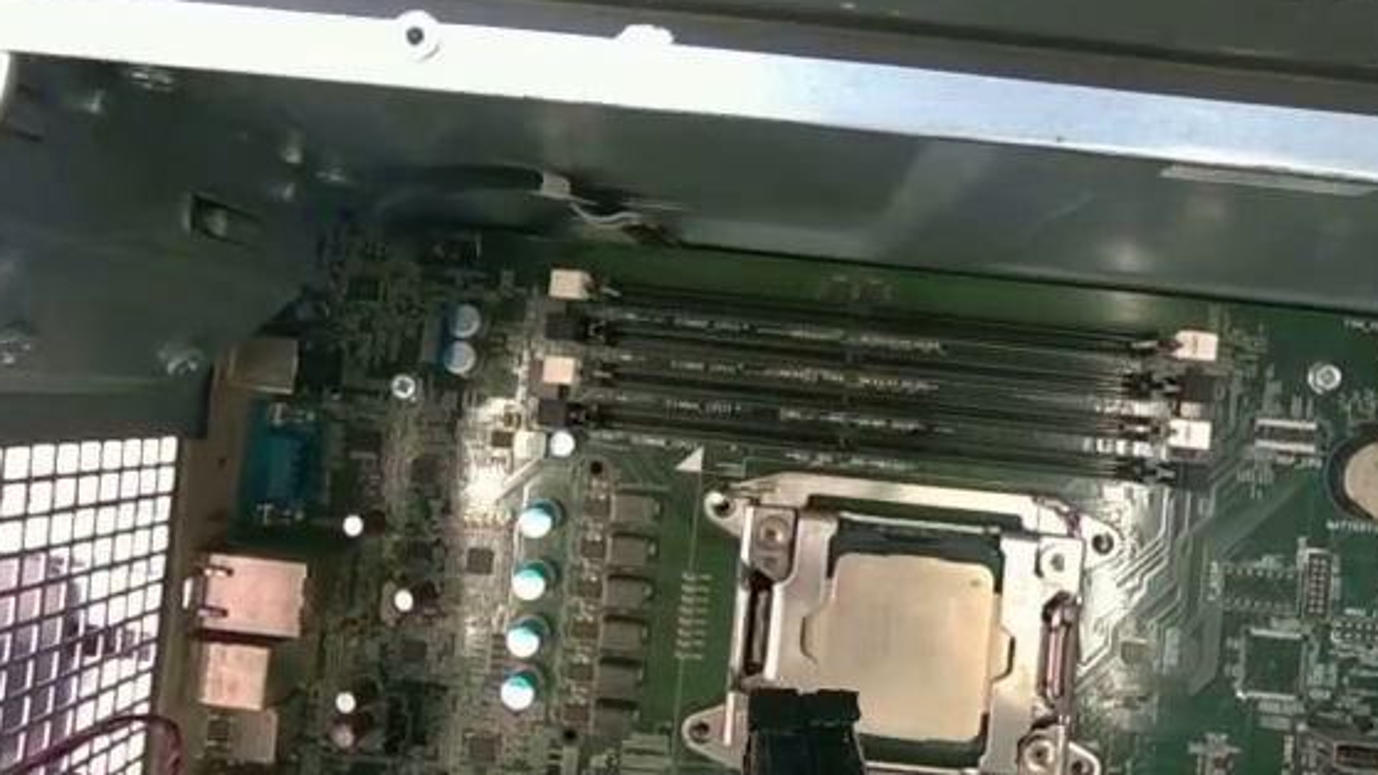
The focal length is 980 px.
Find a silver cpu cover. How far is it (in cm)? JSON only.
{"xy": [919, 598], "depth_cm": 23.4}
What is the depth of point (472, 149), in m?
0.18
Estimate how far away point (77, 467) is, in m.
0.18
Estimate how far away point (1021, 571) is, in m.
0.23
